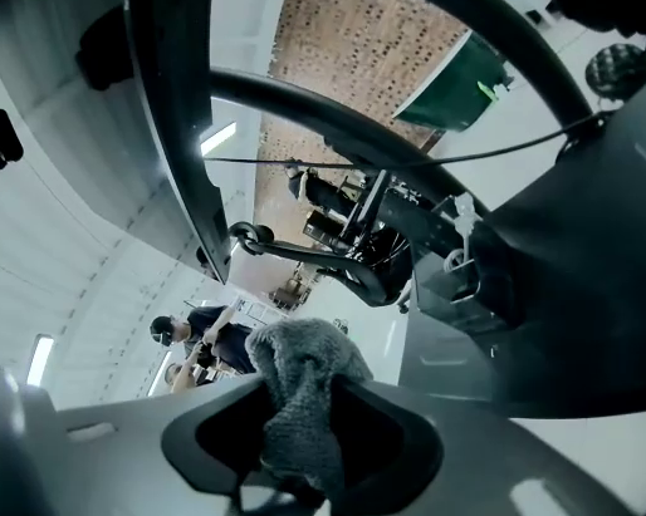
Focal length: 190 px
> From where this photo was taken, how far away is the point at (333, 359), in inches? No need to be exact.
4 inches
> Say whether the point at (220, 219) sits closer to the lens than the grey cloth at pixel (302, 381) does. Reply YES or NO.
NO
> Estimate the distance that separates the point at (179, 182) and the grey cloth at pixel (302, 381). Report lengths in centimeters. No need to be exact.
26 centimeters
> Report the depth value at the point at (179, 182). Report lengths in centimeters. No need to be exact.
20 centimeters
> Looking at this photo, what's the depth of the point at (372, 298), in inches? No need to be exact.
33 inches
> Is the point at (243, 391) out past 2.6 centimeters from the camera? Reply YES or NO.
YES
